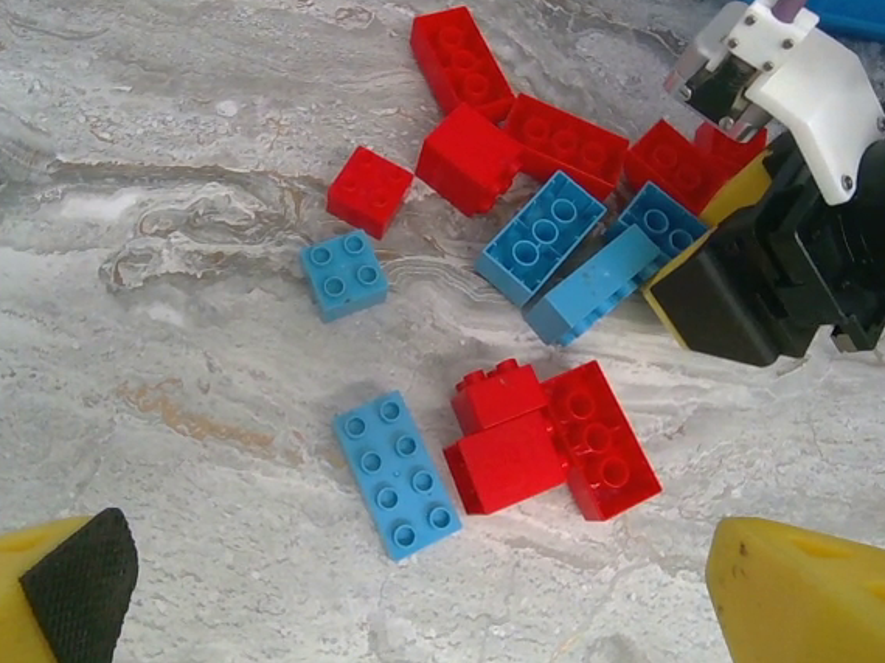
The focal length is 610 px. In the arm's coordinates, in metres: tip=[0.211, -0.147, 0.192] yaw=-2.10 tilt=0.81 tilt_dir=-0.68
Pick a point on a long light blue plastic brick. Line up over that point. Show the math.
Long light blue plastic brick: at (396, 474)
Where the gripper would land: (348, 548)
Offset right in the image ≈ 0.018 m
Offset up in the image ≈ 0.029 m
Image right, in the arm's axes = (cos(yaw), sin(yaw)) = (cos(-2.10), sin(-2.10)) = (-0.505, -0.863)
Image up, in the arm's axes = (-sin(yaw), cos(yaw)) = (0.863, -0.505)
Move = offset right × image right + offset up × image up = 0.018 × (-0.505, -0.863) + 0.029 × (0.863, -0.505) = (0.016, -0.030) m
Goal = tip + move = (0.211, -0.147) + (0.016, -0.030) = (0.227, -0.177) m
Length of the move = √(0.016² + (-0.030)²) = 0.034 m
Lined up before the move (within 0.02 m)? 0.034 ≥ 0.02, so no
